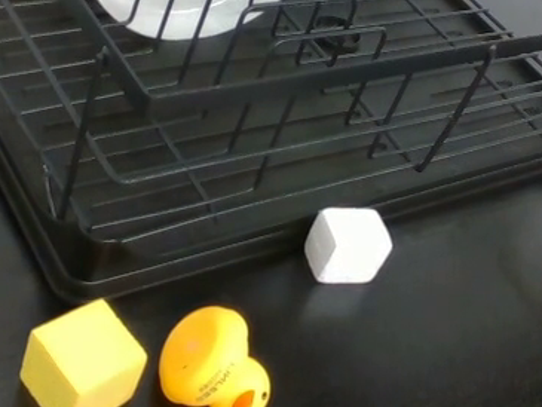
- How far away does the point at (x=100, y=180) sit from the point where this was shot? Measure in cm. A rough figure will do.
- 49 cm.
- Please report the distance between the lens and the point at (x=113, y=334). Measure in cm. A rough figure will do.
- 40 cm.
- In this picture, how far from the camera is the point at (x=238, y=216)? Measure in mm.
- 504 mm.
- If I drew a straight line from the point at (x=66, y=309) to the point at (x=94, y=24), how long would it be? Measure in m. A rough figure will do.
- 0.14 m.
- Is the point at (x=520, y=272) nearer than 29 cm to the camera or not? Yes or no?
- No.
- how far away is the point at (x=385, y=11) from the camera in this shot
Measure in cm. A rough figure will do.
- 74 cm.
